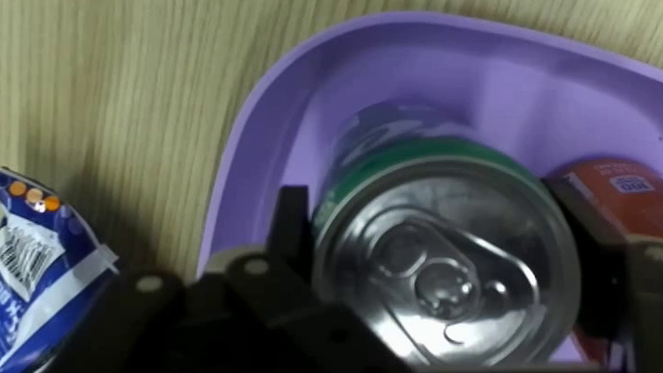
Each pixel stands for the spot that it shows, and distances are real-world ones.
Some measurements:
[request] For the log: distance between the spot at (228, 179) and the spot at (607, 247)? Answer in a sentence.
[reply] My estimate is 0.137 metres.
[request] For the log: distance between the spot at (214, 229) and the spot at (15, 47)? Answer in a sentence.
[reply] My estimate is 0.106 metres.
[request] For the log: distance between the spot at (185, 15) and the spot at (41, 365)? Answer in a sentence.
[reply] My estimate is 0.133 metres.
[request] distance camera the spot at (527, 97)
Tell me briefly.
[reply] Maybe 0.246 metres.
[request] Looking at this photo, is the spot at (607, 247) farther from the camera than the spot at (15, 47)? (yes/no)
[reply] No
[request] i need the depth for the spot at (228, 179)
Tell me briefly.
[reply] Roughly 0.237 metres from the viewpoint.
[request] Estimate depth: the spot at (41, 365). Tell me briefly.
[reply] Roughly 0.225 metres.
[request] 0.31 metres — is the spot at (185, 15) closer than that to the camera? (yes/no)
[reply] Yes
